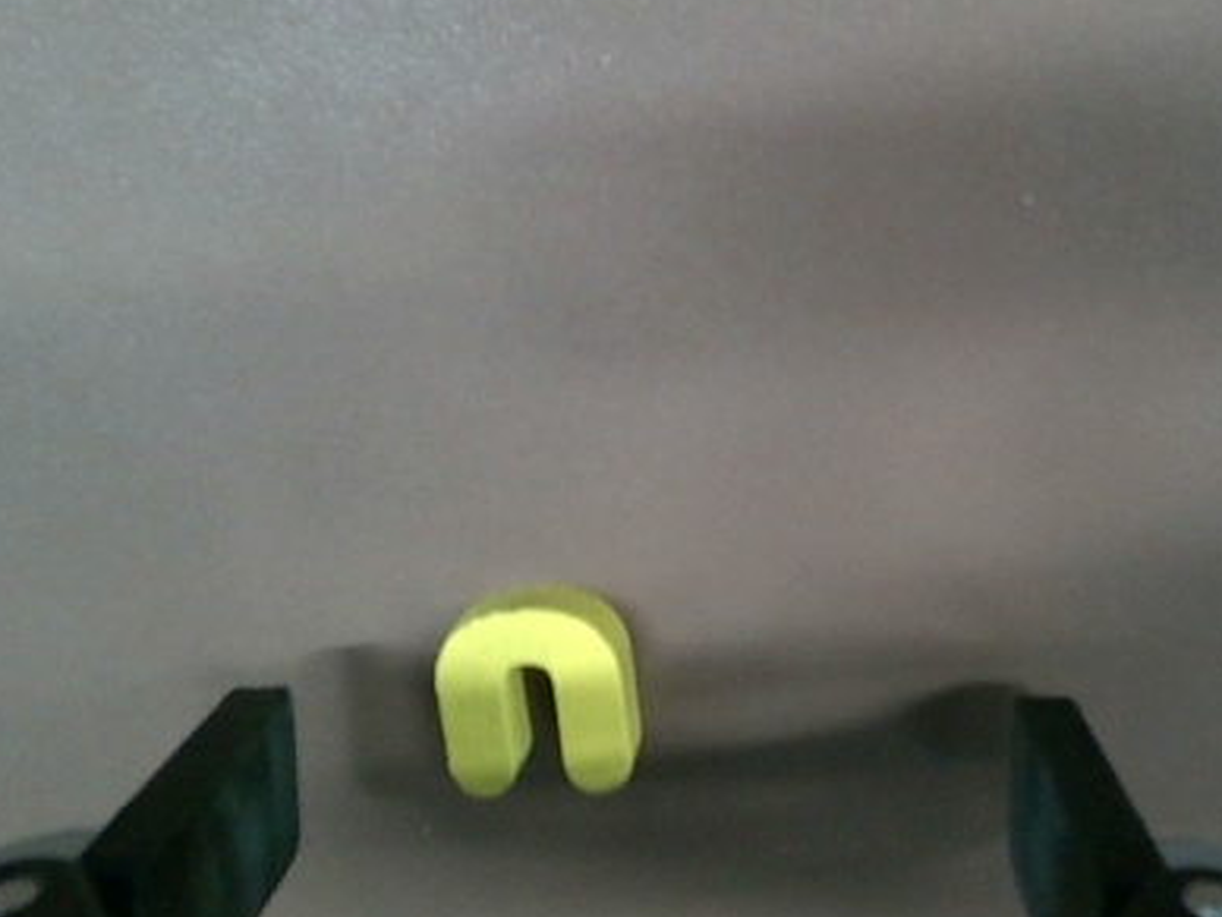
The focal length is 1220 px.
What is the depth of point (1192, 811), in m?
0.150
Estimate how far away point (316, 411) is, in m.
0.152
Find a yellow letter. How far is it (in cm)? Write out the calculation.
Location: (565, 631)
Edges: (438, 704), (635, 682)
Size in the image = sqrt((635 - 438)^2 + (704 - 682)^2) = 198 px
Real size: about 2.4 cm
Distance from the camera = focal length * real size / size in the image = 1220 * 2.4 / 198 = 14.8 cm
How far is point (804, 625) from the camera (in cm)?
15.0
